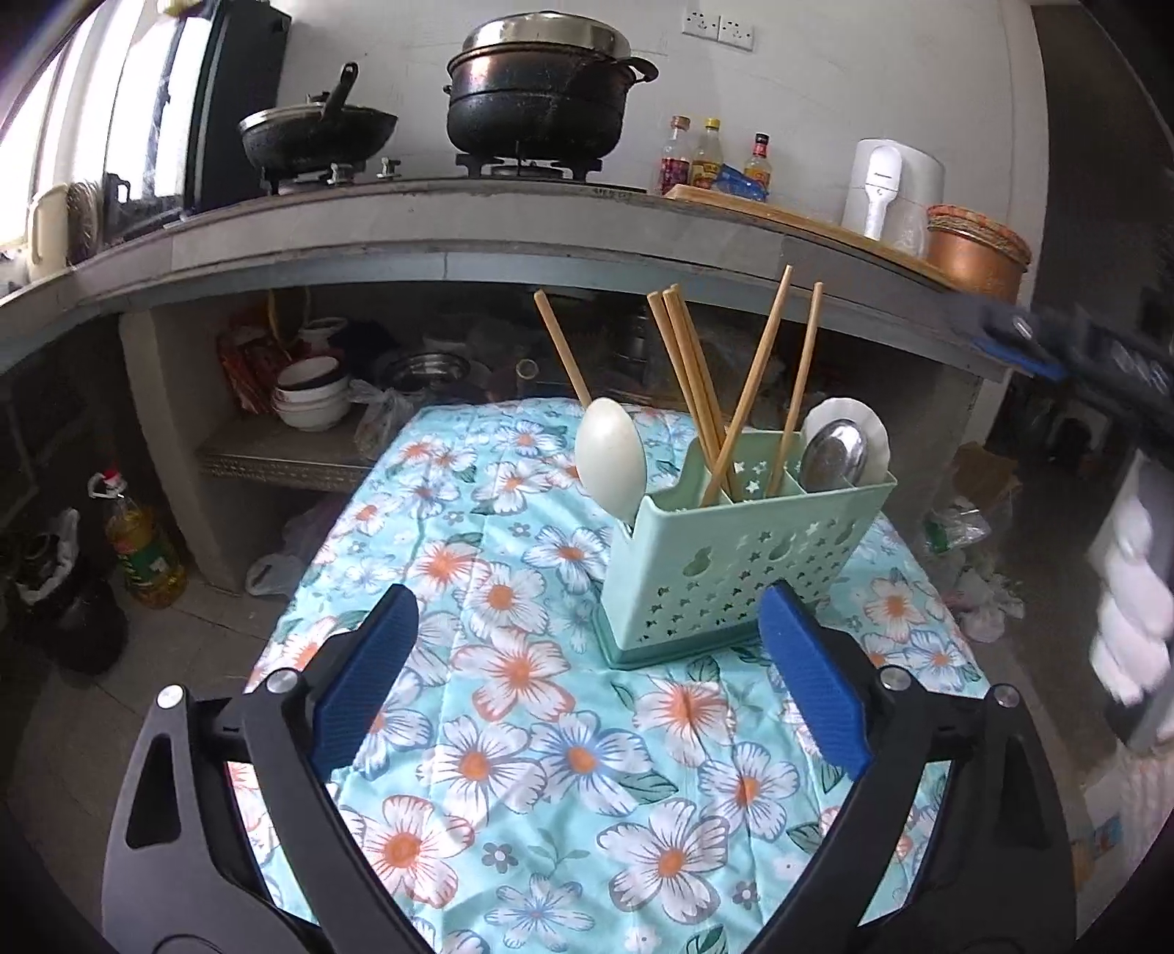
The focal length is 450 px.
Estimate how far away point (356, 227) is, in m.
0.40
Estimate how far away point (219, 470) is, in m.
0.65
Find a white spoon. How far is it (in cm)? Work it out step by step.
Position in the image: (610, 459)
Endpoints: (595, 399), (626, 524)
Span in pixels = sqrt((626 - 595)^2 + (524 - 399)^2) = 129 px
Physical span: about 6.8 cm
Depth = focal length * physical span / span in pixels = 450 * 6.8 / 129 = 23.7 cm
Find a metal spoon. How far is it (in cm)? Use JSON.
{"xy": [833, 455], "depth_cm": 25.5}
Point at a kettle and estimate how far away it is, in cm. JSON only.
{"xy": [888, 187], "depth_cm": 62.2}
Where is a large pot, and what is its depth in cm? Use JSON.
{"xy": [543, 88], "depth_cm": 43.7}
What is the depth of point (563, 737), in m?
0.23
